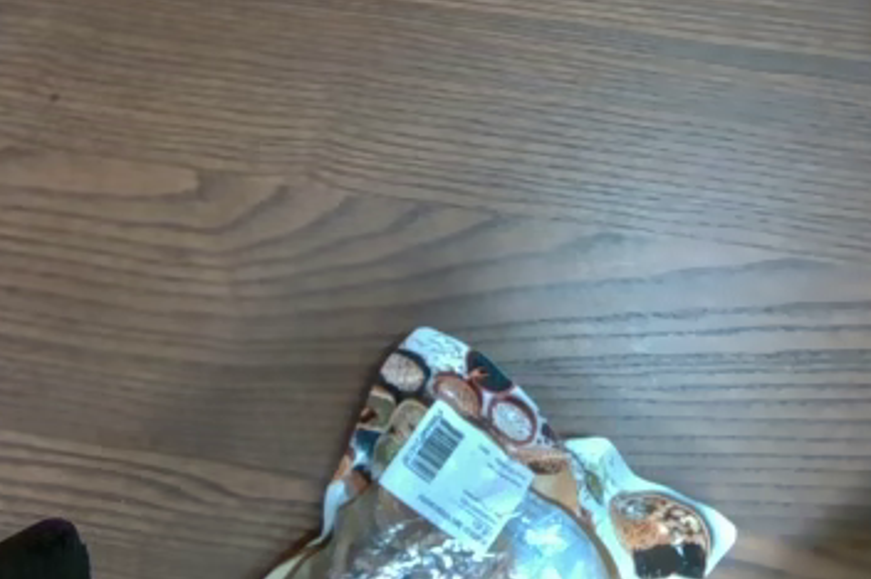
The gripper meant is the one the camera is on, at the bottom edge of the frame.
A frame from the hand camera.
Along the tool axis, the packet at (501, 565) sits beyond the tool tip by 6.2 inches.
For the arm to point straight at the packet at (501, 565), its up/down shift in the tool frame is 6.3 inches down.
